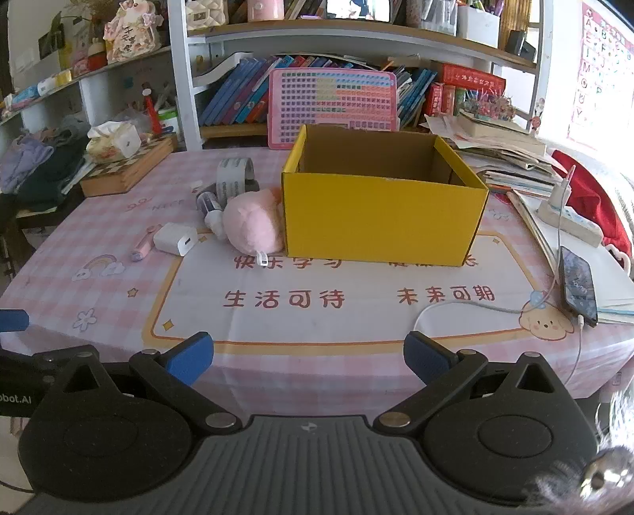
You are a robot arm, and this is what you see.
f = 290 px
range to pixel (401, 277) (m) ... 0.36
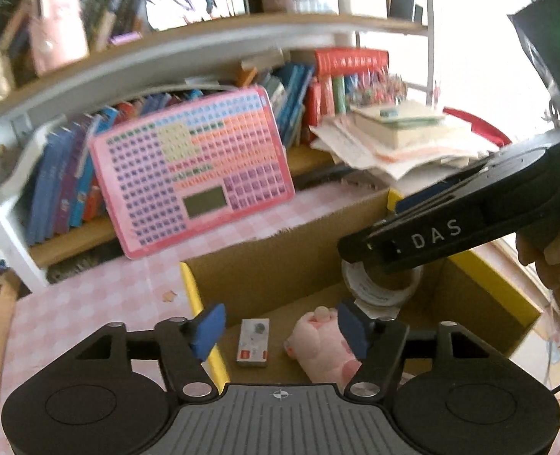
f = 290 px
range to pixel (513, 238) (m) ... 0.36
